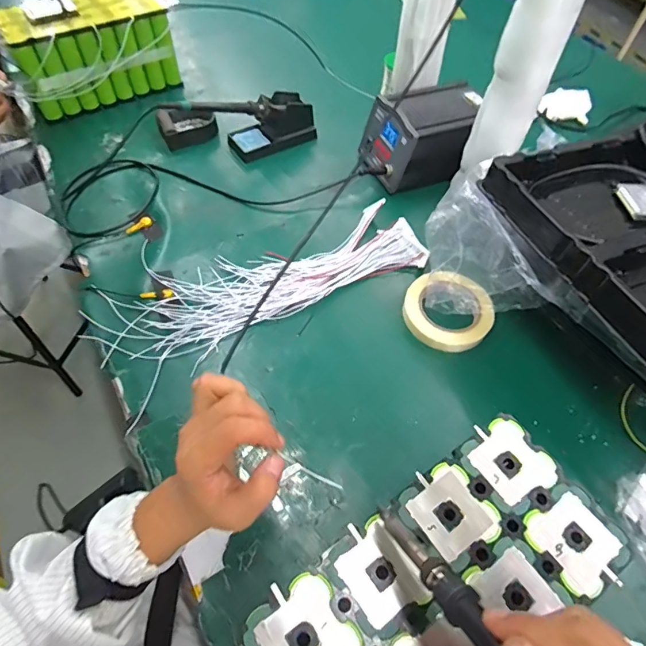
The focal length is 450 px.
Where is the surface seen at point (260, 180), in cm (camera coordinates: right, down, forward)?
(-11.3, -25.5, 81.1)

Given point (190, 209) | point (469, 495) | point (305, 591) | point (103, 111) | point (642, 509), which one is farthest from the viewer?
point (103, 111)

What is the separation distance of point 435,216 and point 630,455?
1.201 feet

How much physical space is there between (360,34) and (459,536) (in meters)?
1.49

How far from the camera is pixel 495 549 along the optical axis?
337mm

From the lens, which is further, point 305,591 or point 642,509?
point 642,509

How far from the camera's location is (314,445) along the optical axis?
51.6 cm

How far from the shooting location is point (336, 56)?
1.35 metres

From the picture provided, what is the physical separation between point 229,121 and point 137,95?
22.8 cm

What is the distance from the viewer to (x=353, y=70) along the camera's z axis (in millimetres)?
1364

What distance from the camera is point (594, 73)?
975 mm

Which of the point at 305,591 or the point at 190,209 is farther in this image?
the point at 190,209

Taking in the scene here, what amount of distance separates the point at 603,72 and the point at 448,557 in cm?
109.1

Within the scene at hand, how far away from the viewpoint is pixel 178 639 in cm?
52.9

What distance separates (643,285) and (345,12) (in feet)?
4.33

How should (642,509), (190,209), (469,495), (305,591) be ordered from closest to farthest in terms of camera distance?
1. (305,591)
2. (469,495)
3. (642,509)
4. (190,209)

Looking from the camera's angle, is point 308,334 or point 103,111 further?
point 103,111

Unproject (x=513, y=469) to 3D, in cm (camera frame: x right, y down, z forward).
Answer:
(15.7, 12.1, 37.0)

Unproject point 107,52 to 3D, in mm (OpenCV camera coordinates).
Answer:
(-381, -480, 802)

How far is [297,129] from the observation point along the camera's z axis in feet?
2.63

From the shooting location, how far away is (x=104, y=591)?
1.148 ft

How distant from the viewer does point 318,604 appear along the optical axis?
31.2 centimetres

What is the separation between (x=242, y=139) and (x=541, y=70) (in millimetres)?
474
